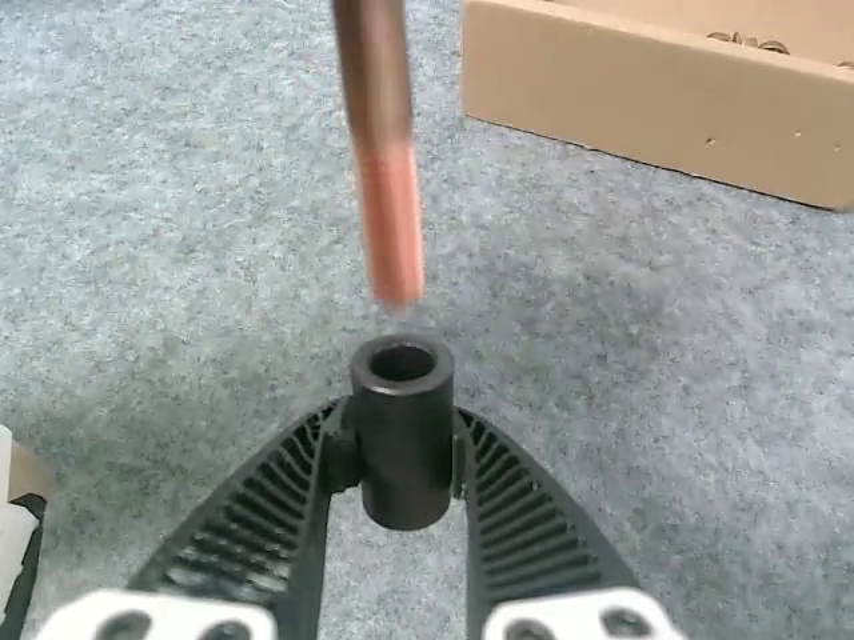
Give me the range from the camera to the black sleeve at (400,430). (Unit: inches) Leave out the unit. 4.5
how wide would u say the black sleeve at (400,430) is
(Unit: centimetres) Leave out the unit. 2.6
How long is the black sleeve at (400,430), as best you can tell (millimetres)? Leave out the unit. 42
